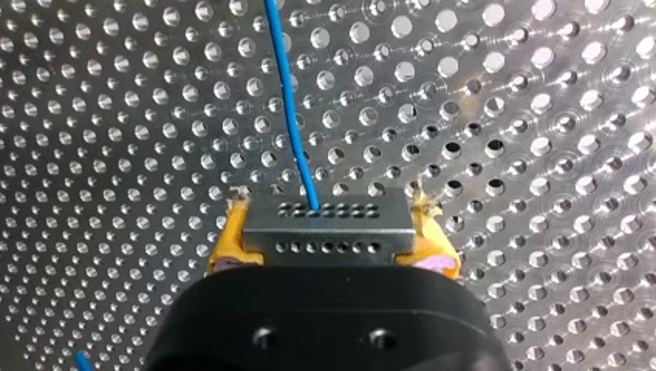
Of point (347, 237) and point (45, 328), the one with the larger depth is point (45, 328).
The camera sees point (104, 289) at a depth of 341 mm.
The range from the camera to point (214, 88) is 255 mm.
